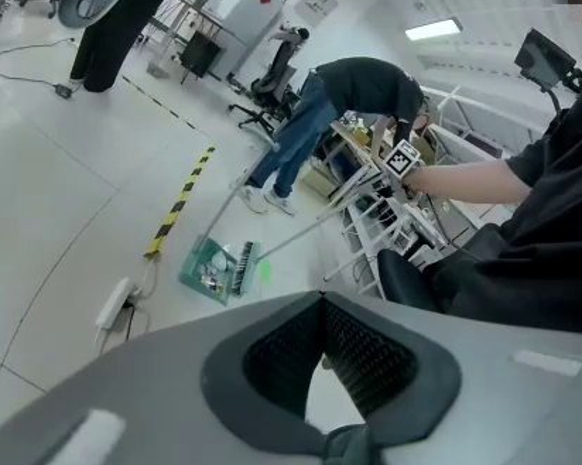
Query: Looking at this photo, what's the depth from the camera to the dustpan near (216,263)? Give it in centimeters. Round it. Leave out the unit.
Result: 98
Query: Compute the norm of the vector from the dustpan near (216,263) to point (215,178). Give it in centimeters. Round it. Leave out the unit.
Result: 66
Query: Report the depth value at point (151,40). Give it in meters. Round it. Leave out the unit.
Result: 1.91
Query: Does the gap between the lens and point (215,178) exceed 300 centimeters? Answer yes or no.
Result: no
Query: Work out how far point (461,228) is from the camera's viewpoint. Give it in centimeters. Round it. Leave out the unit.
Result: 226
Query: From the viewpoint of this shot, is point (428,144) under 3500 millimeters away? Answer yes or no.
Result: yes
